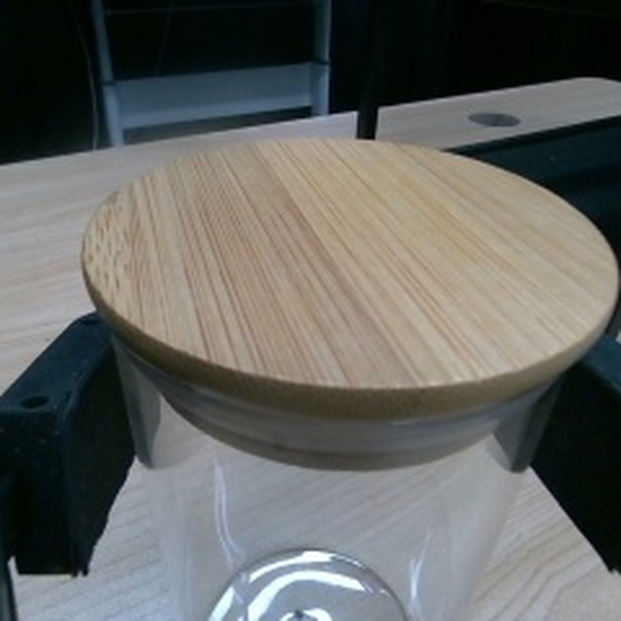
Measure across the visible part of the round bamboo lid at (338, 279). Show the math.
Physical size ~ 5.4 cm
Edge pixels: (86, 279), (617, 279)
Size in the image = 617 - 86 = 531 px
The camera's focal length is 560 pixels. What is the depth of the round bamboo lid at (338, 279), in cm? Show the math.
Distance from the camera = focal length * physical size / size in the image = 560 * 5.4 / 531 = 5.7 cm
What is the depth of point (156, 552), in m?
0.174
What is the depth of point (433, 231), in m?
0.064
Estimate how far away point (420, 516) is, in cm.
6.0
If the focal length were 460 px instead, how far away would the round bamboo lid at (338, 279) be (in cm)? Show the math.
Distance from the camera = focal length * physical size / size in the image = 460 * 5.4 / 531 = 4.7 cm
